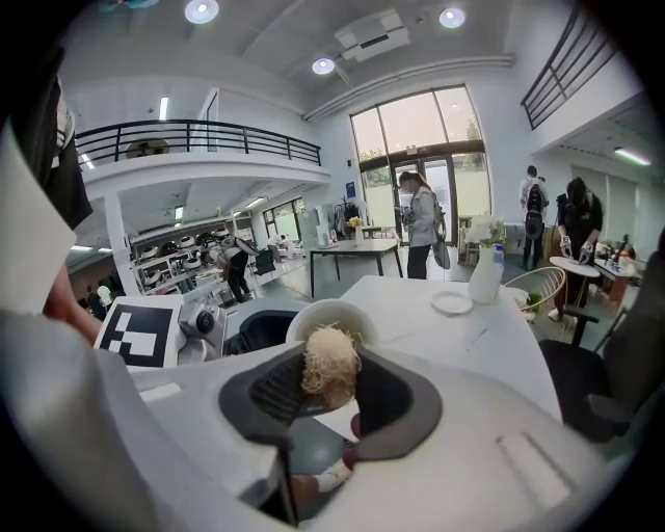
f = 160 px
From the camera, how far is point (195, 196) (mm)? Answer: Somewhere near 3034 millimetres.
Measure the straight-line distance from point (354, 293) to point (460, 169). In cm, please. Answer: Looks like 451.7 centimetres.
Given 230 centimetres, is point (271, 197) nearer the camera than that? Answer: No
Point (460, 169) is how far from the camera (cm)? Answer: Roughly 288.9 centimetres.
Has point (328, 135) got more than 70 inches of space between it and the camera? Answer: Yes
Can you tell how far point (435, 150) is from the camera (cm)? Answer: 300.1 centimetres from the camera.
